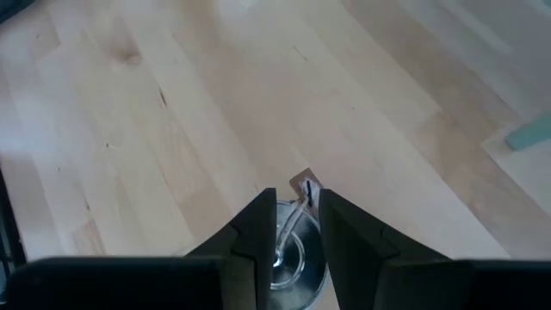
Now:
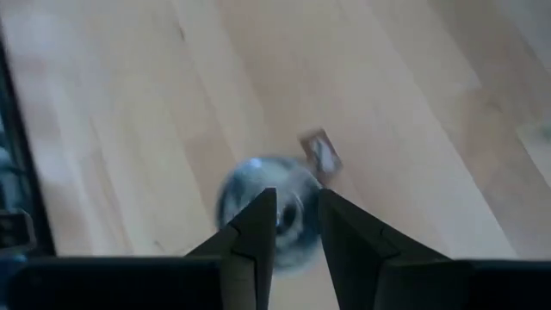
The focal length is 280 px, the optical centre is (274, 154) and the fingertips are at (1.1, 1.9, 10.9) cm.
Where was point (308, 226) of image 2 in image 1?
[310, 262]
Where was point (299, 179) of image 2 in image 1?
[295, 218]
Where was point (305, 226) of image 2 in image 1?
[307, 263]
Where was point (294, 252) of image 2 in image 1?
[303, 290]
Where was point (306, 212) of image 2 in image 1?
[306, 250]
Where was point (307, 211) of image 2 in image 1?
[307, 247]
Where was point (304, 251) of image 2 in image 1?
[313, 292]
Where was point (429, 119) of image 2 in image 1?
[402, 144]
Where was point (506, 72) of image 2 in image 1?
[459, 95]
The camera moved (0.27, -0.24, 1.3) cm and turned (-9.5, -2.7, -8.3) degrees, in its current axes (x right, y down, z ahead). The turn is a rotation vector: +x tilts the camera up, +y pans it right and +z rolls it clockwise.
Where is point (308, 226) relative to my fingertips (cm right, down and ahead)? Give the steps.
Same point in image 1: (310, 262)
Lens distortion: small
Corrected for the turn = (310, 262) rotated by (9.5, 2.7, 8.3) degrees = (309, 217)
Parallax in y = 217 - 226 = -9 px, too small to triangulate
Estimated depth: about 17.5 cm
Right of the camera = (x - centre x) * depth / focal length = (308 - 274) * 17.5 / 280 = 2.1 cm
Down from the camera = (y - centre y) * depth / focal length = (226 - 154) * 17.5 / 280 = 4.5 cm
Offset = (right, down, depth) - fingertips = (2.1, 4.5, 17.5) - (1.1, 1.9, 10.9) = (1.0, 2.6, 6.6) cm
Between the fingers? no
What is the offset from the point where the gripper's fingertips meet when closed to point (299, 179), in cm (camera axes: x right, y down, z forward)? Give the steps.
Same point in image 1: (295, 218)
Lens distortion: small
Corrected for the turn = (295, 218) rotated by (9.5, 2.7, 8.3) degrees = (302, 174)
Parallax in y = 174 - 179 = -5 px, too small to triangulate
Estimated depth: about 18.2 cm
Right of the camera = (x - centre x) * depth / focal length = (299 - 274) * 18.2 / 280 = 1.6 cm
Down from the camera = (y - centre y) * depth / focal length = (179 - 154) * 18.2 / 280 = 1.6 cm
Offset = (right, down, depth) - fingertips = (1.6, 1.6, 18.2) - (1.1, 1.9, 10.9) = (0.5, -0.3, 7.3) cm
Between the fingers? no
